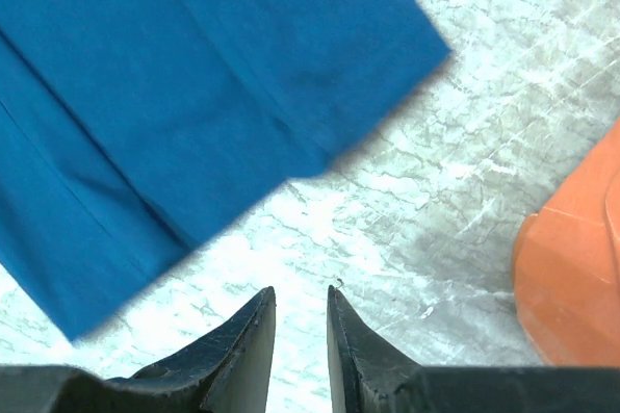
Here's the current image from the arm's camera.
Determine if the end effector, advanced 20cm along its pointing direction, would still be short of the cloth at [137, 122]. No
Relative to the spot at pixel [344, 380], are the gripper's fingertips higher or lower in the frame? Higher
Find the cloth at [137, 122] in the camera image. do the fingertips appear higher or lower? Lower
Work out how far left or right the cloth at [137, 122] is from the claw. Left: 9.3cm
